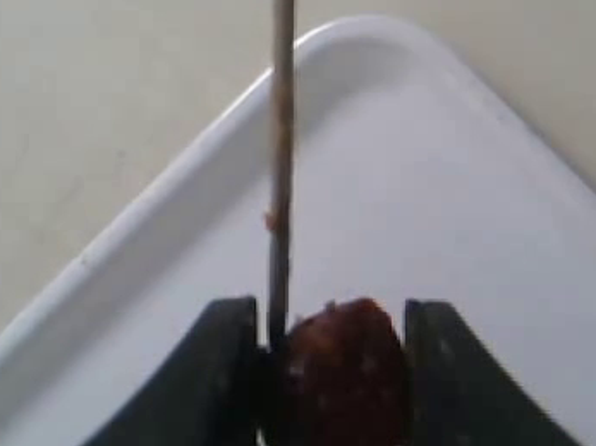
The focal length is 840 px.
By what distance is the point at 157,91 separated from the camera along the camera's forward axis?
249 millimetres

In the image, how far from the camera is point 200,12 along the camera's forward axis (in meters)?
0.243

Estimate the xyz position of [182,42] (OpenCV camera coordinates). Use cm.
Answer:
(-3.4, -5.3, 24.5)

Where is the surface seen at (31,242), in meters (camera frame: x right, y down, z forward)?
(-0.081, 0.006, 0.263)

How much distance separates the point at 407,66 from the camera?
0.741 feet

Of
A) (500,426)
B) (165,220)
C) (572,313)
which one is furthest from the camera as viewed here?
(165,220)

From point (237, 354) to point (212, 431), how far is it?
0.60 inches

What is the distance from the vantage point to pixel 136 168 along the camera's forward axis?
0.827 feet

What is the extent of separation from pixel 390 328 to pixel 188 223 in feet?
0.447

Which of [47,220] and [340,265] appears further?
[47,220]

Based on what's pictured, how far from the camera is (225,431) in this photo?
0.093m

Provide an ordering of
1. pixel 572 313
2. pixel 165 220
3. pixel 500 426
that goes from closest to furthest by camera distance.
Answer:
pixel 500 426
pixel 572 313
pixel 165 220

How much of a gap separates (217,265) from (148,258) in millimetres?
21

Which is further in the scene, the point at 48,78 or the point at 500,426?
the point at 48,78

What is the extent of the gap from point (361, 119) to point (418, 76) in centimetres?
2.0

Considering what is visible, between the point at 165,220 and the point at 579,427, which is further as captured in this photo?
the point at 165,220

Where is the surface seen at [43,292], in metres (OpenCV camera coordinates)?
(-0.074, 0.020, 0.254)

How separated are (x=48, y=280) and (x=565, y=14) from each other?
16.8 centimetres

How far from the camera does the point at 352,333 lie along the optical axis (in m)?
0.115

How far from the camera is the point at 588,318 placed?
222 mm

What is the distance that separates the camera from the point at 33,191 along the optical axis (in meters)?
0.261

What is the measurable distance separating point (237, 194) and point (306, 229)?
0.88 inches

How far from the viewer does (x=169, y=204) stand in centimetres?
24.4
